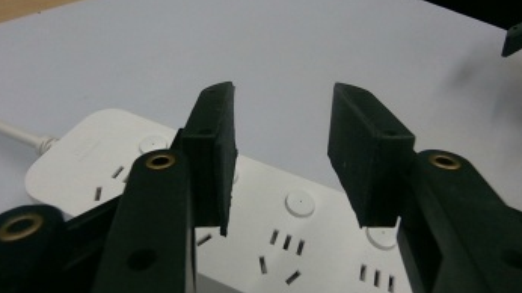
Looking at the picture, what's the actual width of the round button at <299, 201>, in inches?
Roughly 0.6 inches
